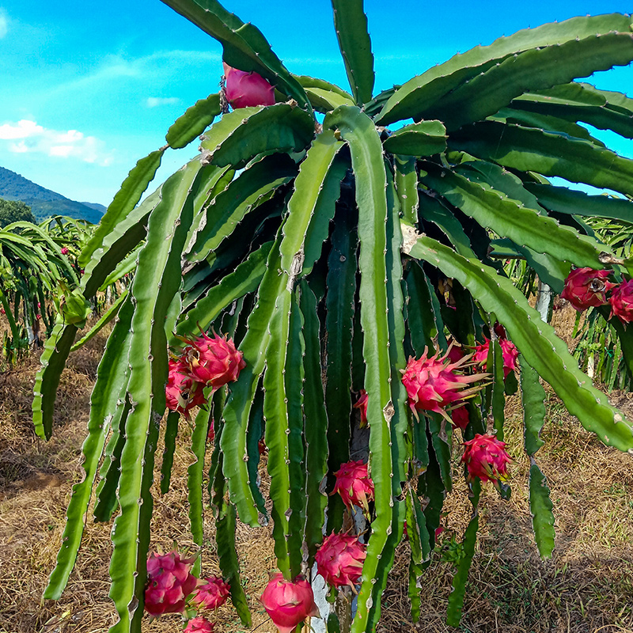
**I want to know how far the cactus segment near 92,451 is from the camera. I need it in centimeters.**
124 cm

**does the camera sit more than 300 cm from the pink dragon fruit near 436,381
Return a boolean.**
False

**The cactus segment near 92,451 from the pink dragon fruit near 436,381, distance in centimeters?**
64 cm

**Pick the farther one: the spot at 192,344 or the spot at 458,78.**
The spot at 458,78

**How far is the spot at 168,285 from where the picture was taken in centimeters?**
118 cm

**How much distance lies between the spot at 458,78 and the spot at 241,45, point to point in centimeters?**
43 cm

